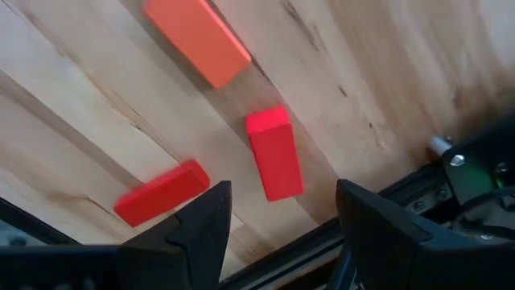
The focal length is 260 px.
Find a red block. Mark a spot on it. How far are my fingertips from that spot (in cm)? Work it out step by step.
Where the fingertips would meet: at (288, 190), depth ≈ 10.9 cm
Red block: at (274, 155), depth ≈ 17.8 cm
Forward = object depth − fingertip depth = 17.8 − 10.9 = 6.9 cm
Right of the fingertips ≈ -0.3 cm
Down from the fingertips ≈ -1.2 cm
Straight-line distance = √(forward² + right² + down²) = √(6.9² + (-0.3)² + (-1.2)²) = 7.0 cm
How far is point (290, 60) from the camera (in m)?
0.18
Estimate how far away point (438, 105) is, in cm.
20.7
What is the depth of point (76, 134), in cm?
19.1
